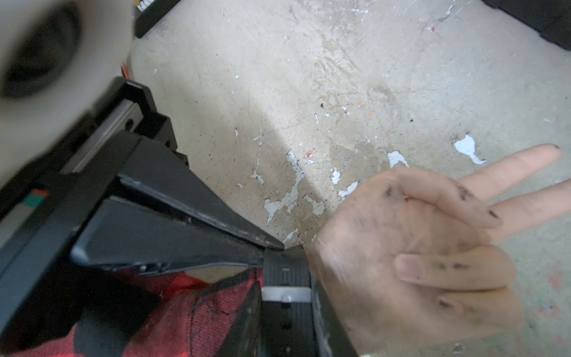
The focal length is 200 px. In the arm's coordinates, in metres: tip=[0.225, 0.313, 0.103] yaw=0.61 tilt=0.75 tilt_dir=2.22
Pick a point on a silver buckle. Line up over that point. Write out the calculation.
Silver buckle: pixel (286, 292)
Spot straight below the gripper: (285, 292)
Error right in the image ≈ 0.001 m
Error up in the image ≈ 0.002 m
Image right, in the arm's axes = (cos(yaw), sin(yaw)) = (cos(0.61), sin(0.61)) = (0.820, 0.573)
Image up, in the arm's axes = (-sin(yaw), cos(yaw)) = (-0.573, 0.820)
Move = error right * image right + error up * image up = 0.001 * (0.820, 0.573) + 0.002 * (-0.573, 0.820) = (0.000, 0.002) m
New position = tip + move = (0.225, 0.313) + (0.000, 0.002) = (0.225, 0.315) m
Distance to move = sqrt(0.000^2 + 0.002^2) = 0.002 m
Lined up to begin with (within 0.02 m)? 0.002 < 0.02, so yes
